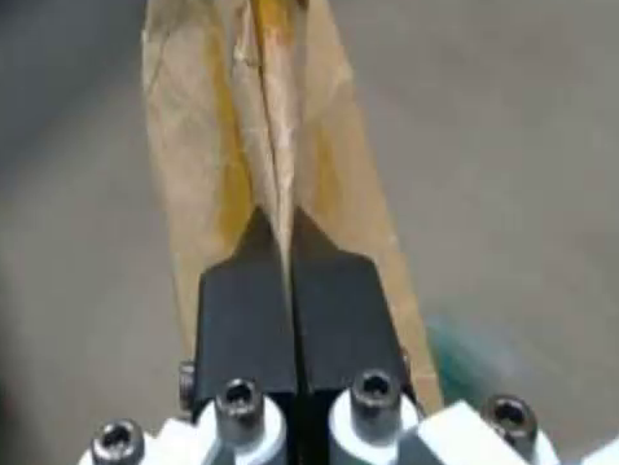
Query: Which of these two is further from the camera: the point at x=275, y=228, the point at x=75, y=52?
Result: point at x=75, y=52
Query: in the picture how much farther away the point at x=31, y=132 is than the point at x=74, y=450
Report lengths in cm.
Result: 33.0
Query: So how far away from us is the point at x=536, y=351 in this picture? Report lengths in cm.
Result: 56.6
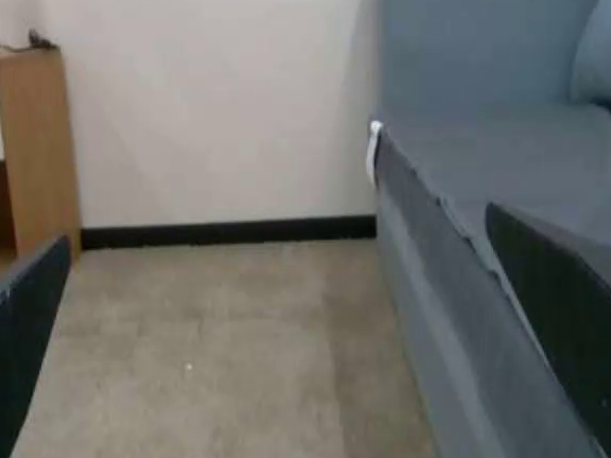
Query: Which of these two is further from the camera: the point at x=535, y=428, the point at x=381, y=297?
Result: point at x=381, y=297
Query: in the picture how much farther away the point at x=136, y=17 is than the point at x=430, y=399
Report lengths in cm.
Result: 63.7
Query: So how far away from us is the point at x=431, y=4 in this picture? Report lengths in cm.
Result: 114.5
